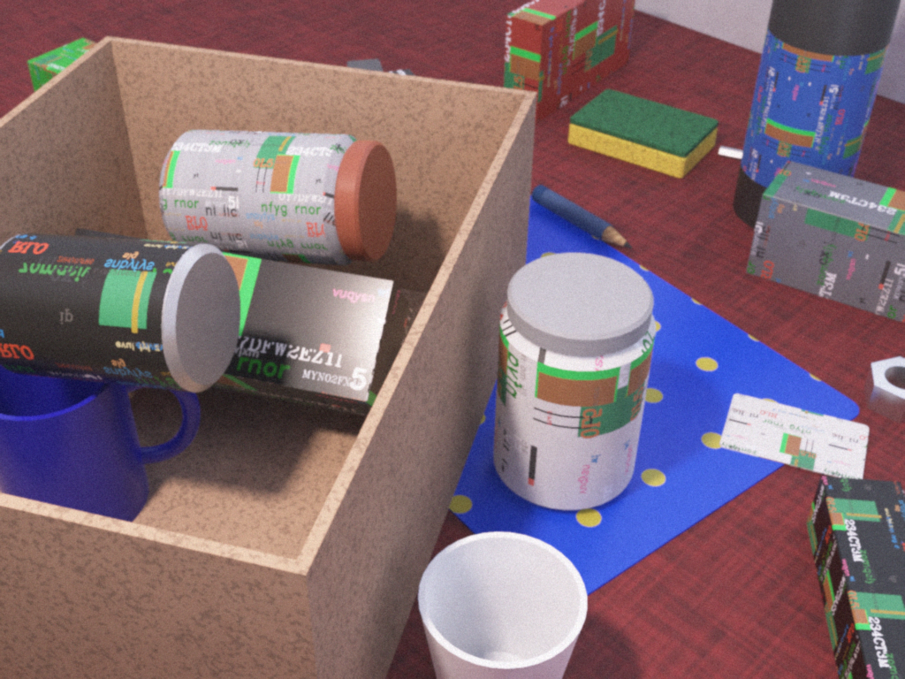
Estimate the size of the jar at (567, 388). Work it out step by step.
Physical size ~ 14.7 cm
Opposite edges: (549, 506), (589, 254)
Size in pixels = sqrt((589 - 549)**2 + (506 - 254)**2) = 255 px
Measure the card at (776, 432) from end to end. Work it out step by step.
Physical size ~ 8.6 cm
Opposite edges: (726, 420), (864, 454)
Size in pixels = sqrt((864 - 726)**2 + (454 - 420)**2) = 142 px
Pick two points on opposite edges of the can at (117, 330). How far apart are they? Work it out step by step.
Physical size ~ 7.1 cm
Opposite edges: (114, 383), (123, 239)
Size in pixels = sqrt((123 - 114)**2 + (383 - 239)**2) = 144 px
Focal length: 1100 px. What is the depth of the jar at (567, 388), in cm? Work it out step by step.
Depth = focal length * physical size / size in pixels = 1100 * 14.7 / 255 = 63.4 cm
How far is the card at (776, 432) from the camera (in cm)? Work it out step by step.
Depth = focal length * physical size / size in pixels = 1100 * 8.6 / 142 = 66.6 cm
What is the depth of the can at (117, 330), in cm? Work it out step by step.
Depth = focal length * physical size / size in pixels = 1100 * 7.1 / 144 = 54.2 cm
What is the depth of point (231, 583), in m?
0.406
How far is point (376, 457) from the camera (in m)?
0.461
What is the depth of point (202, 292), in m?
0.539
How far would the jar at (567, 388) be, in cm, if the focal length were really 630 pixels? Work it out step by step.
Depth = focal length * physical size / size in pixels = 630 * 14.7 / 255 = 36.3 cm
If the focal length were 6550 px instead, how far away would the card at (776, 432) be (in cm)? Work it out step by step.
Depth = focal length * physical size / size in pixels = 6550 * 8.6 / 142 = 396.7 cm
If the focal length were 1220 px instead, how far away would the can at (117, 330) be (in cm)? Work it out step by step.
Depth = focal length * physical size / size in pixels = 1220 * 7.1 / 144 = 60.2 cm
